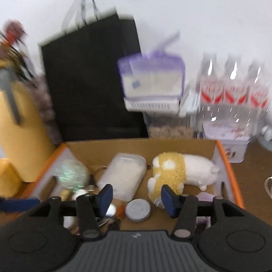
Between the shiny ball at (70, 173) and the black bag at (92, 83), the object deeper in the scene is the black bag.
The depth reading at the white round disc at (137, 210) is 22.5 centimetres.
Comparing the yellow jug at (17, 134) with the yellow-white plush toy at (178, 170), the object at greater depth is the yellow jug.
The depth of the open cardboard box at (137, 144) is 29.3 centimetres.
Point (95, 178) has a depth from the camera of 30.9 centimetres.
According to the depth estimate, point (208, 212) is 7.9 centimetres from the camera.
